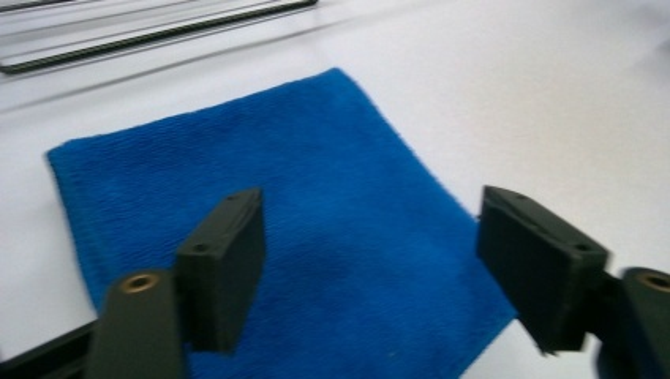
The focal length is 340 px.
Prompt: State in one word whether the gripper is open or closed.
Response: Open

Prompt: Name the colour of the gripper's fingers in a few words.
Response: Black or dark grey

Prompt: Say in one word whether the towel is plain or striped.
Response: Plain

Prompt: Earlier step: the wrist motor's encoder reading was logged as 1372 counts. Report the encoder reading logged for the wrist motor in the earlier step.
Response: The wrist motor's encoder reading was 1372 counts.

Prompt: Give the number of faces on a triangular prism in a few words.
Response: Five faces

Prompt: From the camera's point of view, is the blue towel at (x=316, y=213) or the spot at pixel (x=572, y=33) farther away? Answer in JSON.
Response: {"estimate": "spot at pixel (x=572, y=33)"}

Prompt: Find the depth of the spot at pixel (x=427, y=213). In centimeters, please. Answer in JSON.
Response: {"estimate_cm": 16.6}

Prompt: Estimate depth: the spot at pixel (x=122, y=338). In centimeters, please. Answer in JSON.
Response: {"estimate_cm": 5.2}

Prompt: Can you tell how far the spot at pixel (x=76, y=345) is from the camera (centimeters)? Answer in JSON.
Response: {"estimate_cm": 6.0}

